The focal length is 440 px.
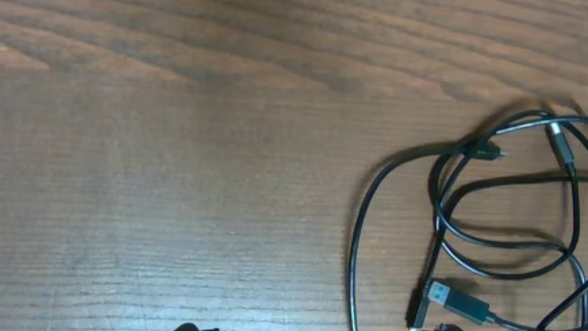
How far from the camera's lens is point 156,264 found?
0.861 feet

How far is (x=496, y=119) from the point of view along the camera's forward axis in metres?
0.306

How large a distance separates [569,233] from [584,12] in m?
0.165

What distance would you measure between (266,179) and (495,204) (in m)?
0.164

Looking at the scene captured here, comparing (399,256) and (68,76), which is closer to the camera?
(68,76)

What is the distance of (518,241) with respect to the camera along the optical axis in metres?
0.307

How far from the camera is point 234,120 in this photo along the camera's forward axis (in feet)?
0.896

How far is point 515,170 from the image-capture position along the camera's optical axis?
1.007ft

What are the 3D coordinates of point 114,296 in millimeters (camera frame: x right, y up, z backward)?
(-105, -77, -258)

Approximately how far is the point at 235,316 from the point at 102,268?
0.274 ft

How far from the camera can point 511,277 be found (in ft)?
0.988

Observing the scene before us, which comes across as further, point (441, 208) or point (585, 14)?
point (585, 14)

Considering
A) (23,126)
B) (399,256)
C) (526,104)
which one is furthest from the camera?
(526,104)

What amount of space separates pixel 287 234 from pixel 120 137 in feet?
0.374

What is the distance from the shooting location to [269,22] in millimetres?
279

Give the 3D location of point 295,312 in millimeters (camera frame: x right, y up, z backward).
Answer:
(1, -94, -276)

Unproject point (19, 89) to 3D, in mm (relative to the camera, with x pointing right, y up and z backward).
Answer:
(-151, 41, -253)

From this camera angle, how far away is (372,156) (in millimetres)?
288

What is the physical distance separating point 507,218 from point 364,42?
16.0 cm

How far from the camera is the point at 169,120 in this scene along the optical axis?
0.266 meters

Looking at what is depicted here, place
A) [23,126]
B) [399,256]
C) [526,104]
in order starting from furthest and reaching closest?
1. [526,104]
2. [399,256]
3. [23,126]

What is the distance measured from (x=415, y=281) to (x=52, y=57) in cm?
26.1

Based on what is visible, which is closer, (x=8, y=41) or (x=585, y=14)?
(x=8, y=41)
